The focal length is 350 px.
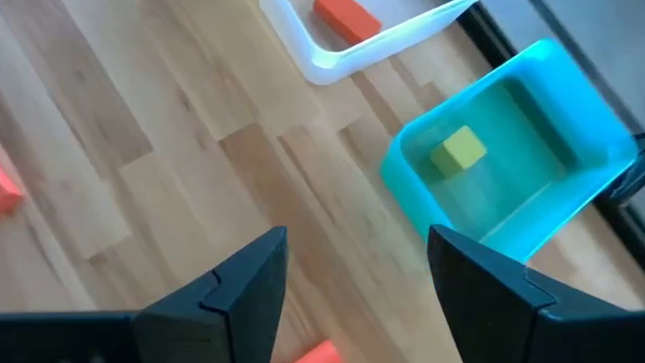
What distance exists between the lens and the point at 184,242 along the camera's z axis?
269 millimetres

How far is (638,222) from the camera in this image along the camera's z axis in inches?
13.03

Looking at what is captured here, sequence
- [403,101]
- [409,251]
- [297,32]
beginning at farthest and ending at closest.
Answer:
[403,101]
[409,251]
[297,32]

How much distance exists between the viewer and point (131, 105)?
284 millimetres

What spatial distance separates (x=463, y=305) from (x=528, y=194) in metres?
0.30

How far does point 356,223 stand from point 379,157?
2.53 inches

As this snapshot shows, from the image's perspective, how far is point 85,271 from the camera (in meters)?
0.25

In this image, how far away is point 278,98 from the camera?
31.0 centimetres

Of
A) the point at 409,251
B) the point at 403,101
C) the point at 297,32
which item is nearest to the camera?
the point at 297,32

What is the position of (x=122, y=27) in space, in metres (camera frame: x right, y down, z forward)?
(-0.170, -0.131, 0.296)

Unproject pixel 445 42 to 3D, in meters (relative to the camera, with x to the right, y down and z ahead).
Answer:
(0.128, -0.145, 0.358)

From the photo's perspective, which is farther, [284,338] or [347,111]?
[347,111]

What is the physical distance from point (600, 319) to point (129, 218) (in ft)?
0.94

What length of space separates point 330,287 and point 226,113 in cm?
16.9

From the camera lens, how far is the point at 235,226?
0.915 ft

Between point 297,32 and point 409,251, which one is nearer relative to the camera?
point 297,32

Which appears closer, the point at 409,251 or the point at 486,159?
the point at 409,251

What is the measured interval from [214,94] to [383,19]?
0.605 feet

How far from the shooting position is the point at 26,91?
0.27 m

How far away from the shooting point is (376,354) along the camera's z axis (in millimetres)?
279

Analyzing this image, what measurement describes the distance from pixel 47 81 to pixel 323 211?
242mm

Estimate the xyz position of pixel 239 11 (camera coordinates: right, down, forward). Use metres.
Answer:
(-0.076, -0.157, 0.321)

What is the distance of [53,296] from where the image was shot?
0.802ft
